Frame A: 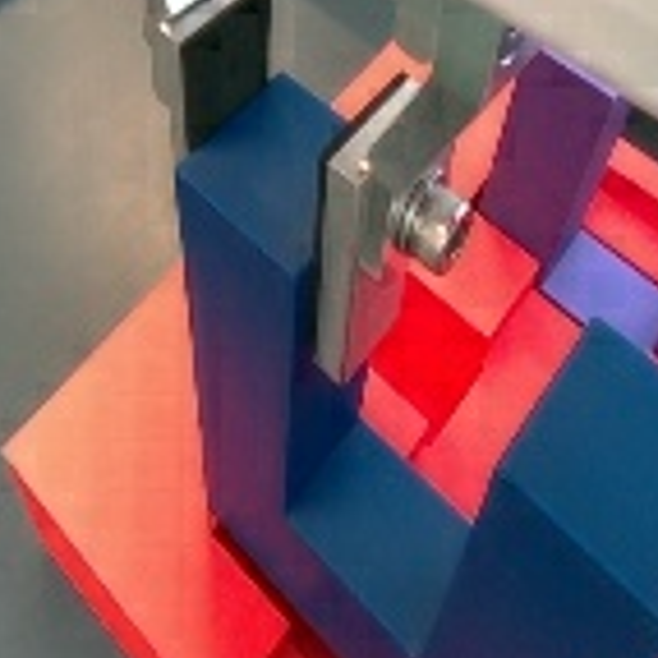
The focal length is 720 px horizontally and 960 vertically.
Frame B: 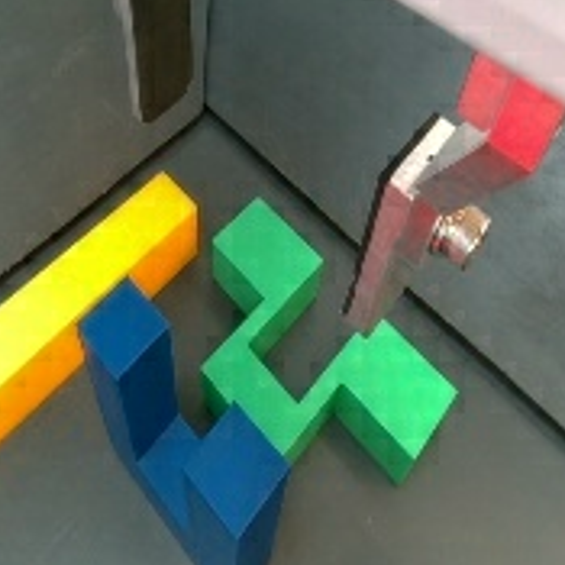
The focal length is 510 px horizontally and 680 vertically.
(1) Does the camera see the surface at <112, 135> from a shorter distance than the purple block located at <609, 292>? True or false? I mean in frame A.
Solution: false
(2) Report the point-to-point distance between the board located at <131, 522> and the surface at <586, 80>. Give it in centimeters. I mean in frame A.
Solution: It comes to 16.7 cm.
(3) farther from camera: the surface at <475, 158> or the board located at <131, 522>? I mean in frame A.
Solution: I'd go with the surface at <475, 158>.
